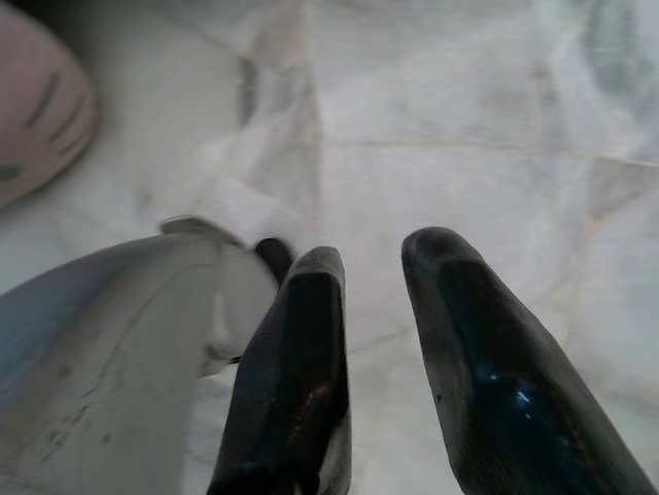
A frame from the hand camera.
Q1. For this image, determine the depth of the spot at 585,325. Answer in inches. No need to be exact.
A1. 25in

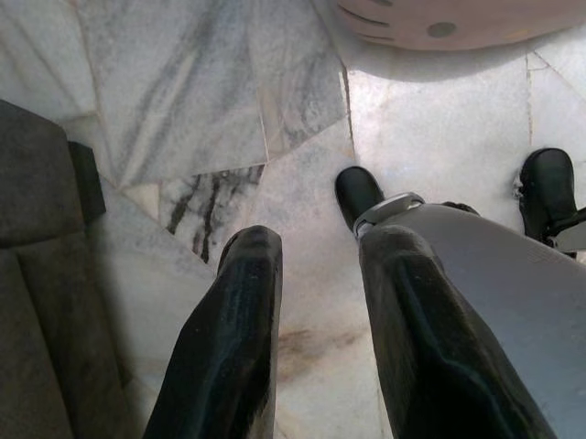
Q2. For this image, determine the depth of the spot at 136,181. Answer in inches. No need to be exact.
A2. 26in

